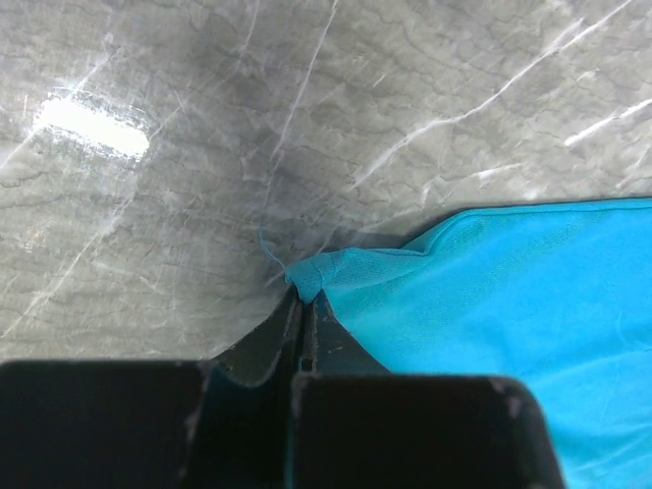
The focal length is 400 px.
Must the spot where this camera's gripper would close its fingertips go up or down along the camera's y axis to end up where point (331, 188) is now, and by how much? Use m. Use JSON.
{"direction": "up", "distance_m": 0.041}

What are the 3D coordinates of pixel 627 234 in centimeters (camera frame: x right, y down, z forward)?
(16.8, -0.7, 21.8)

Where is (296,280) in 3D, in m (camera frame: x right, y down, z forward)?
(-0.010, 0.012, 0.145)

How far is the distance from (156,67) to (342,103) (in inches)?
2.49

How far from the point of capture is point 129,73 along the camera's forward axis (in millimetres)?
123

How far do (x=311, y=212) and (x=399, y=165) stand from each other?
4.1 centimetres

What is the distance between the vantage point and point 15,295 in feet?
0.49

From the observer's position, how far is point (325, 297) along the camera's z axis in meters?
0.13

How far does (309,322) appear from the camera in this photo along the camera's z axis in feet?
0.35

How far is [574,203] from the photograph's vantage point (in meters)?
0.20

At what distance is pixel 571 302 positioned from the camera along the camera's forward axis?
23.9cm

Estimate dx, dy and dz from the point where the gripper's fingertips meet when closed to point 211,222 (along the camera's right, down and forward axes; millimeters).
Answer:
(-38, -27, 6)

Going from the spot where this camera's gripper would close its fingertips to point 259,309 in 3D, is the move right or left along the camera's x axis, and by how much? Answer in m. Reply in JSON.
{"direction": "left", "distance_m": 0.024}

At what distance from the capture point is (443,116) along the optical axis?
158 mm

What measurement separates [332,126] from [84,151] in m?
0.09

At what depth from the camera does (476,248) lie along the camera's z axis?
194mm

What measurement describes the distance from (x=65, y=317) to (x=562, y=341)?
0.923 ft

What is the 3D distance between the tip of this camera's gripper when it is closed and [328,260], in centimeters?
1.7

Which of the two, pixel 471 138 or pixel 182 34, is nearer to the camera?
pixel 182 34

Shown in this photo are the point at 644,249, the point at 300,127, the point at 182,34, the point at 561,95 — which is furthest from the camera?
the point at 644,249

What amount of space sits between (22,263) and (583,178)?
0.24 metres

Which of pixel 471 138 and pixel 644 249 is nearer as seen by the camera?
pixel 471 138

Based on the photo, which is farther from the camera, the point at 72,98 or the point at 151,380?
the point at 72,98

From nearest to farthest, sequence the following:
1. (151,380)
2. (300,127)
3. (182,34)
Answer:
(151,380), (182,34), (300,127)

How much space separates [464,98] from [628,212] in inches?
4.89

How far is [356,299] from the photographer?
191 millimetres

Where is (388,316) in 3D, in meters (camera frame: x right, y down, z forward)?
(0.033, 0.036, 0.205)
